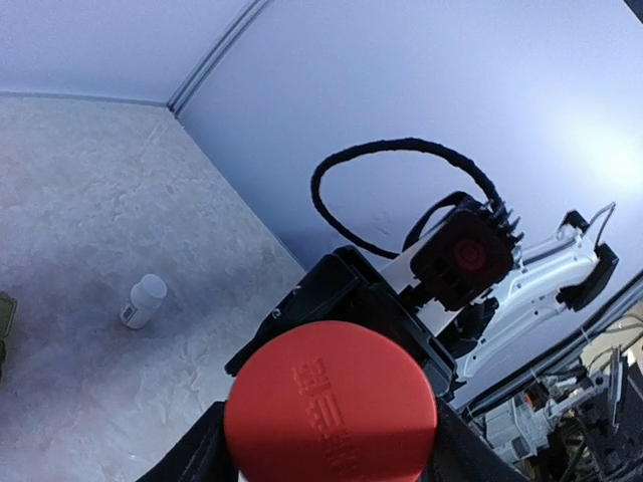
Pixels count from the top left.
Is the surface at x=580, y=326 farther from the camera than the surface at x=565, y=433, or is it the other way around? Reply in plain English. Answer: Checking the surface at x=580, y=326 against the surface at x=565, y=433, the farther from the camera turns out to be the surface at x=565, y=433.
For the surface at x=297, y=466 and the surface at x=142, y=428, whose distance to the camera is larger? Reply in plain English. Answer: Of the surface at x=297, y=466 and the surface at x=142, y=428, the one sitting further away is the surface at x=142, y=428.
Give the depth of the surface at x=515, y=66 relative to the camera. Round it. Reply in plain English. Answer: Measured from the camera, the surface at x=515, y=66 is 56 centimeters away.
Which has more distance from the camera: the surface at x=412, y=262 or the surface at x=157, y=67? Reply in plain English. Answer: Of the surface at x=157, y=67 and the surface at x=412, y=262, the more distant from the viewpoint is the surface at x=157, y=67.
